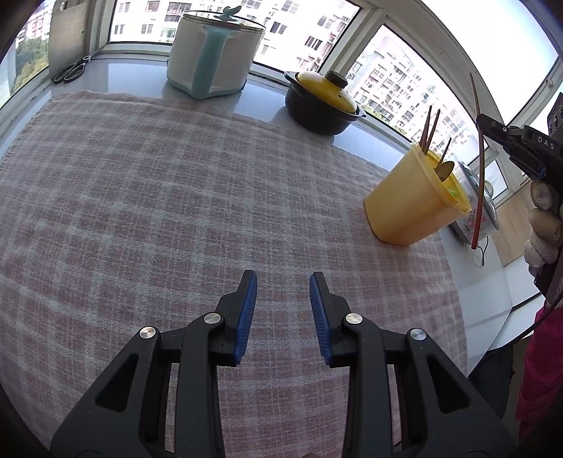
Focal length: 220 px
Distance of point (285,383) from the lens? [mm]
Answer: Estimated at 164 mm.
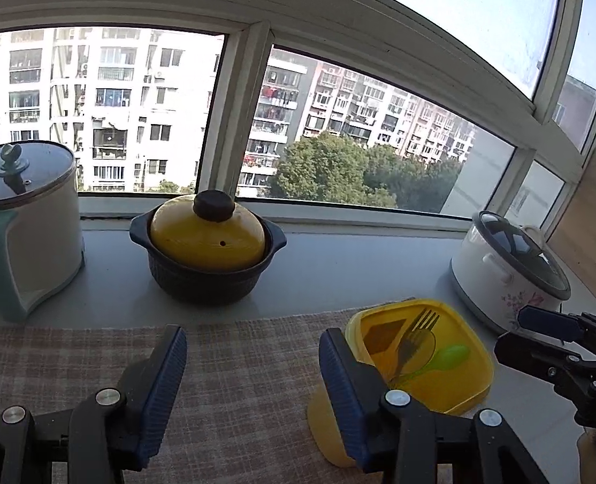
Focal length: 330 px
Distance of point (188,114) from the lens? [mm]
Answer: Estimated at 464 mm.
